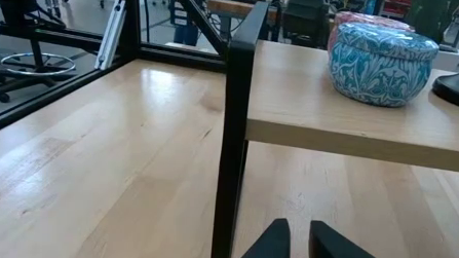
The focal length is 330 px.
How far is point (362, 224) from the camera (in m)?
0.337
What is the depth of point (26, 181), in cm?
31.5
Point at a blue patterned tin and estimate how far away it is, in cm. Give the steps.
Pixel: (382, 57)
Edge pixels: (330, 54), (429, 76)
Span in the image = √((429 − 330)² + (76 − 54)²) = 101 px
Real span ≈ 5.9 cm
Distance = focal length × real span / span in the image = 330 × 5.9 / 101 = 19.3 cm
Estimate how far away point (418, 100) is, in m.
0.224
